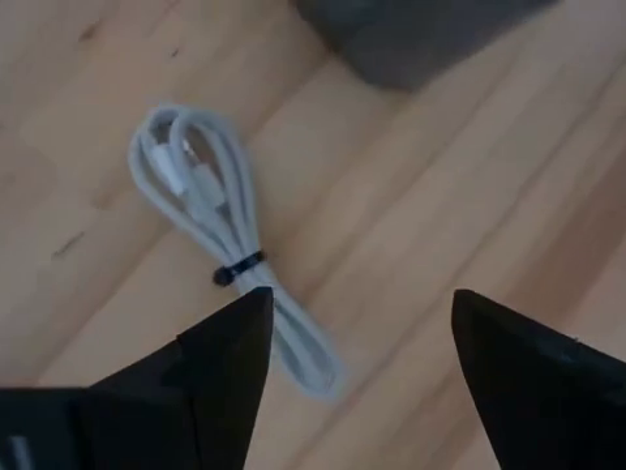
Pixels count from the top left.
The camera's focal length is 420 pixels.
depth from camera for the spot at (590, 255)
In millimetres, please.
169 mm.

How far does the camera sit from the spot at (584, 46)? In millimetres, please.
168 mm.

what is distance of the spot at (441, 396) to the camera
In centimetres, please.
16.3 cm.

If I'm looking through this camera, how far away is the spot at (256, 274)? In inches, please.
5.6 in.

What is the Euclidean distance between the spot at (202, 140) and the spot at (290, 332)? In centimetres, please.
7.4 cm.

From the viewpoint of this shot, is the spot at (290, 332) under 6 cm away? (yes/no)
No.

